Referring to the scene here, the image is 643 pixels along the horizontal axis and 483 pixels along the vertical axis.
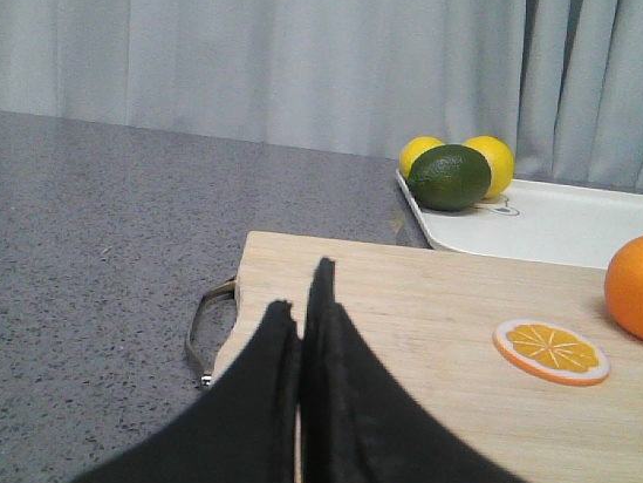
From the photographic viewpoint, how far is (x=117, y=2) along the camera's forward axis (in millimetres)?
693

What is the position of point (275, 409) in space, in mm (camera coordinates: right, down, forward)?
(-6, 23, 80)

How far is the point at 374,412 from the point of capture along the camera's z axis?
79 millimetres

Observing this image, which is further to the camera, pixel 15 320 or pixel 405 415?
pixel 15 320

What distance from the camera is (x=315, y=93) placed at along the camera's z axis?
75.1 cm

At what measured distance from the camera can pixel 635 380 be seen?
0.986 ft

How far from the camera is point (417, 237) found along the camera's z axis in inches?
19.60

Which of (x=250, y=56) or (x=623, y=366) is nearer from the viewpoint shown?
(x=623, y=366)

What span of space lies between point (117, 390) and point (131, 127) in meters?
0.570

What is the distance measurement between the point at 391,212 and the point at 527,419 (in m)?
0.318

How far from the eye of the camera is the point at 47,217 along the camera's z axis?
43.6 cm

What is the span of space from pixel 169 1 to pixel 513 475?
0.737m

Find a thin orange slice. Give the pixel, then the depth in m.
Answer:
(551, 351), 0.309 m

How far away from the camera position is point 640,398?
286 millimetres

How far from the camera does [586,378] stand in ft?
0.947

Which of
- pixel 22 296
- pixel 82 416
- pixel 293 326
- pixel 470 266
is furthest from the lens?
pixel 470 266

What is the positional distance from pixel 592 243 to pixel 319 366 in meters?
0.501

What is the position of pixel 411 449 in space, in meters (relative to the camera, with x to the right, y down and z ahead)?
(0.011, 0.024, 0.069)
